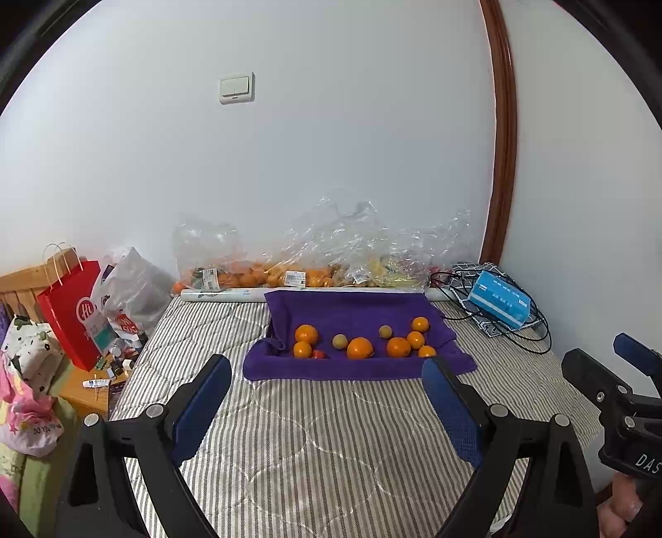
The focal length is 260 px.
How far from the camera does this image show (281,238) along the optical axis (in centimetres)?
63.6

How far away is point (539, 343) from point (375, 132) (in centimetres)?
67.6

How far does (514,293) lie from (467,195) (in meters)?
0.355

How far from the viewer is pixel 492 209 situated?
2.261 feet

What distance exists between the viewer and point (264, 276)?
2.100 ft

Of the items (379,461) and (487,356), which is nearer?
(379,461)

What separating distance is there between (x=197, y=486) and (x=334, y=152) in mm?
718

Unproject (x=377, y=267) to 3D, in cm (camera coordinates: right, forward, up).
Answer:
(12.4, 61.5, 4.7)

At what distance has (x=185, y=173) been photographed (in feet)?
1.809

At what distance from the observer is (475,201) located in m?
0.689

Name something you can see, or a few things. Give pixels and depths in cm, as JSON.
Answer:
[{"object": "striped bed", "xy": [314, 446], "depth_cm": 28.2}]

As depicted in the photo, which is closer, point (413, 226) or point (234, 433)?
point (234, 433)

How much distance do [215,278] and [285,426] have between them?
1.195 ft

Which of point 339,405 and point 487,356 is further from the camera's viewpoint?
point 487,356

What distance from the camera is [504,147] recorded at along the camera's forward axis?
0.568 metres

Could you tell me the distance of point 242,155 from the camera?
55.8 cm

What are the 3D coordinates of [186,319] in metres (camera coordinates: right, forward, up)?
(-0.315, 0.503, -0.073)

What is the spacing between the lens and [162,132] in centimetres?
48.0
